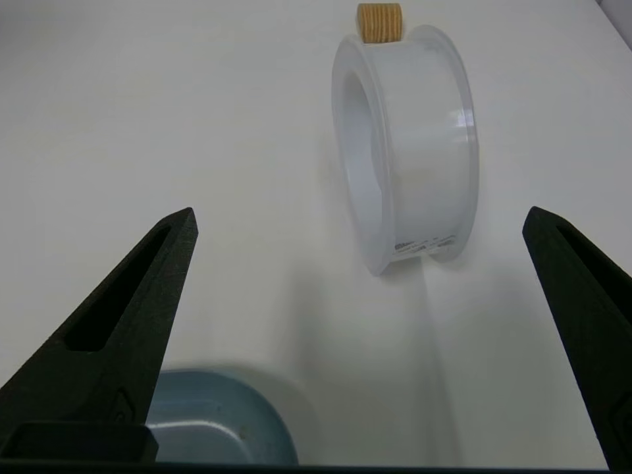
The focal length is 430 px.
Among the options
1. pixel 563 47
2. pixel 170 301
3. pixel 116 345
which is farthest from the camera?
pixel 563 47

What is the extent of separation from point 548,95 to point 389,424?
270 millimetres

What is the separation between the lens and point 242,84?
310 millimetres

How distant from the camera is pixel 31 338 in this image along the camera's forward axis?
0.209m

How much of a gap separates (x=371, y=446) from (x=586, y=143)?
0.252m

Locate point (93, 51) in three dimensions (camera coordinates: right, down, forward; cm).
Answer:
(-16.8, -14.0, 32.3)

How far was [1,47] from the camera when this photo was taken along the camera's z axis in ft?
1.054

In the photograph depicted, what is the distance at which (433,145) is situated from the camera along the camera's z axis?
15.3 cm

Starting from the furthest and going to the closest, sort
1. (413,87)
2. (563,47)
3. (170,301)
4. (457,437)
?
1. (563,47)
2. (457,437)
3. (413,87)
4. (170,301)

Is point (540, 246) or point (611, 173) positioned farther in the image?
point (611, 173)

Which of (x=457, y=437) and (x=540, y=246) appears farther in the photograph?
(x=457, y=437)

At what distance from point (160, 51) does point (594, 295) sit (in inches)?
13.17

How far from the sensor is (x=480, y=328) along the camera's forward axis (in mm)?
221

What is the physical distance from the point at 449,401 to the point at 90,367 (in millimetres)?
176

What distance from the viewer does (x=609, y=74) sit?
0.336m

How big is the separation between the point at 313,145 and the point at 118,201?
0.410 feet

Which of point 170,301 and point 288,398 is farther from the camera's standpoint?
point 288,398

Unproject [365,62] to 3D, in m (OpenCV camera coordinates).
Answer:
(0.019, -0.066, 0.161)

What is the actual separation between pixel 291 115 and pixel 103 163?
125 millimetres

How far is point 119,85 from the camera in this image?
0.305m

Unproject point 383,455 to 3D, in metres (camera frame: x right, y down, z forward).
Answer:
(0.030, 0.097, 0.189)

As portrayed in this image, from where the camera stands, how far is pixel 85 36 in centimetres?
33.2

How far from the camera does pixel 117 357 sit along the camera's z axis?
2.90 inches
